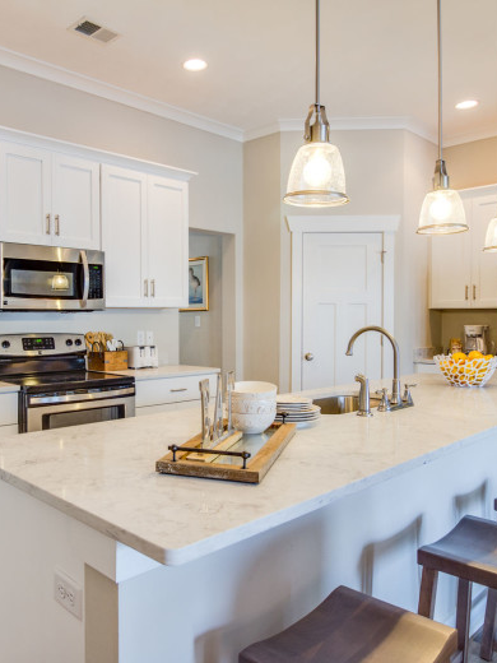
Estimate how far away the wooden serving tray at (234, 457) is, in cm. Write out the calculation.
Endpoints: (155, 462), (289, 442)
Physical span ~ 29.9 cm
Apparent span = sqrt((289 - 155)**2 + (462 - 442)**2) = 135 px
Focal length ~ 570 px
Distance from the camera = focal length * physical span / apparent span = 570 * 29.9 / 135 = 126.2 cm
